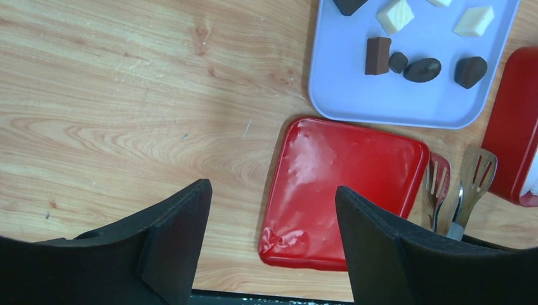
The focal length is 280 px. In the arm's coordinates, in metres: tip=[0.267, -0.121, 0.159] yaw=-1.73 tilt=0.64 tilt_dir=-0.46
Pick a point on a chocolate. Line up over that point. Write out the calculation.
Chocolate: at (378, 46)
Spot straight below the gripper: (244, 136)
Offset right in the image ≈ 0.130 m
Offset up in the image ≈ 0.093 m
Image right, in the arm's axes = (cos(yaw), sin(yaw)) = (cos(-1.73), sin(-1.73)) = (-0.159, -0.987)
Image up, in the arm's axes = (-sin(yaw), cos(yaw)) = (0.987, -0.159)
Move = offset right × image right + offset up × image up = 0.130 × (-0.159, -0.987) + 0.093 × (0.987, -0.159) = (0.071, -0.143) m
New position = tip + move = (0.267, -0.121) + (0.071, -0.143) = (0.338, -0.264) m
Length of the move = √(0.071² + (-0.143)²) = 0.160 m
Lined up before the move (within 0.02 m)? 0.160 ≥ 0.02, so no
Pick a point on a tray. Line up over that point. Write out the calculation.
Tray: at (353, 96)
Spot straight below the gripper: (244, 136)
Offset right in the image ≈ 0.119 m
Offset up in the image ≈ 0.041 m
Image right, in the arm's axes = (cos(yaw), sin(yaw)) = (cos(-1.73), sin(-1.73)) = (-0.159, -0.987)
Image up, in the arm's axes = (-sin(yaw), cos(yaw)) = (0.987, -0.159)
Move = offset right × image right + offset up × image up = 0.119 × (-0.159, -0.987) + 0.041 × (0.987, -0.159) = (0.022, -0.124) m
New position = tip + move = (0.267, -0.121) + (0.022, -0.124) = (0.289, -0.245) m
Length of the move = √(0.022² + (-0.124)²) = 0.126 m
Lined up before the move (within 0.02 m)? 0.126 ≥ 0.02, so no
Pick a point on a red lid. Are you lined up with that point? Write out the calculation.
Red lid: at (511, 139)
Spot straight below the gripper: (244, 136)
Offset right in the image ≈ 0.314 m
Offset up in the image ≈ -0.004 m
Image right, in the arm's axes = (cos(yaw), sin(yaw)) = (cos(-1.73), sin(-1.73)) = (-0.159, -0.987)
Image up, in the arm's axes = (-sin(yaw), cos(yaw)) = (0.987, -0.159)
Move = offset right × image right + offset up × image up = 0.314 × (-0.159, -0.987) + (-0.004) × (0.987, -0.159) = (-0.054, -0.309) m
New position = tip + move = (0.267, -0.121) + (-0.054, -0.309) = (0.213, -0.430) m
Length of the move = √((-0.054)² + (-0.309)²) = 0.314 m
Lined up (within 0.02 m)? 0.314 ≥ 0.02, so no
